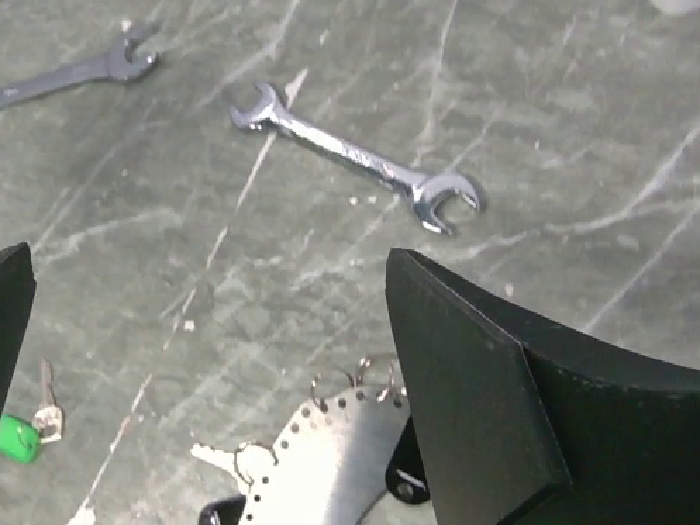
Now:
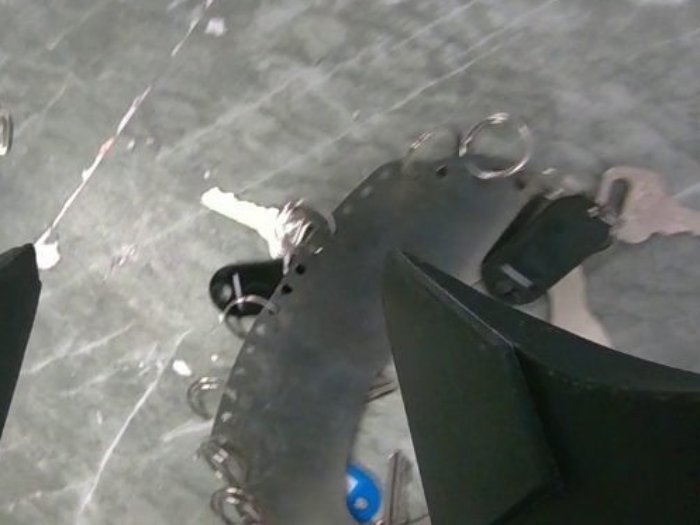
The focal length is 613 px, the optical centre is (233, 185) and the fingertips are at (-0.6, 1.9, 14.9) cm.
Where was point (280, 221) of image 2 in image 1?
[241, 460]
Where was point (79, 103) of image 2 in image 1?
[107, 393]
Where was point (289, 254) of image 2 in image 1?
[248, 486]
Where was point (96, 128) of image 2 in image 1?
[118, 410]
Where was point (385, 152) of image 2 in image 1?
[306, 396]
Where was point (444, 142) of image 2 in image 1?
[340, 381]
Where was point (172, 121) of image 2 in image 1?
[166, 397]
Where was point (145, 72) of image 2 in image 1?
[148, 364]
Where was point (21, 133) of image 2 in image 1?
[70, 421]
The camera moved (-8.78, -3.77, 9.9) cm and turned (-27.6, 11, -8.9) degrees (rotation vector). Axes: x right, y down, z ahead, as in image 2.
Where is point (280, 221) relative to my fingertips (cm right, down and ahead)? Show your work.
In image 1: (241, 460)
Lens distortion: small
Corrected for the turn = (241, 460) rotated by (27.6, -11, 8.9) degrees = (107, 140)
Shift in x = 107 − 280 = -173 px
Pixels from centre = 107 − 233 = -126 px
Depth = (focal length × move right − pixels from centre × move ahead) ÷ shift = (613 × (-8.78) − (-126) × 9.9) ÷ (-173) = (-5382.14 − (-1247.4)) ÷ (-173) = -4134.74 ÷ (-173) = 23.9 cm
Right of the camera = (x − centre x) × depth ÷ focal length = (280 − 233) × 23.9 ÷ 613 = 1.8 cm
Down from the camera = (y − centre y) × depth ÷ focal length = (221 − 185) × 23.9 ÷ 613 = 1.4 cm
Offset = (right, down, depth) − fingertips = (1.8, 1.4, 23.9) − (-0.6, 1.9, 14.9) = (2.4, -0.5, 9.0) cm
If I closed now, would that point be between the fingertips? no
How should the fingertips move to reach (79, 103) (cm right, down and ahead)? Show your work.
In image 1: (107, 393)
Lens distortion: small
Corrected for the turn = (107, 393) rotated by (27.6, -11, 8.9) degrees = (-26, 61)
Shift in x = -26 − 79 = -105 px
Pixels from centre = -26 − 233 = -259 px
Depth = (focal length × move right − pixels from centre × move ahead) ÷ shift = (613 × (-8.78) − (-259) × 9.9) ÷ (-105) = (-5382.14 − (-2564.1)) ÷ (-105) = -2818.04 ÷ (-105) = 26.8 cm
Right of the camera = (x − centre x) × depth ÷ focal length = (79 − 233) × 26.8 ÷ 613 = -6.7 cm
Down from the camera = (y − centre y) × depth ÷ focal length = (103 − 185) × 26.8 ÷ 613 = -3.6 cm
Offset = (right, down, depth) − fingertips = (-6.7, -3.6, 26.8) − (-0.6, 1.9, 14.9) = (-6.1, -5.5, 11.9) cm
If I closed now, would that point be between the fingertips? no
